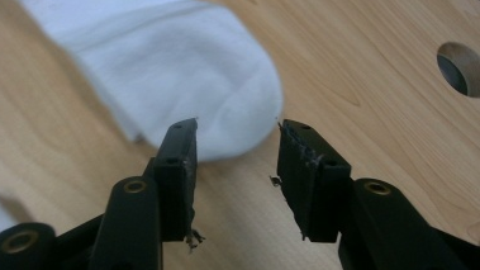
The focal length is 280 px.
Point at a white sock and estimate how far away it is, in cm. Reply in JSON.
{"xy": [175, 64], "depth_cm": 15.0}
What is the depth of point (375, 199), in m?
0.06
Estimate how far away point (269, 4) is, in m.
0.19
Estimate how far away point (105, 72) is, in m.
0.15
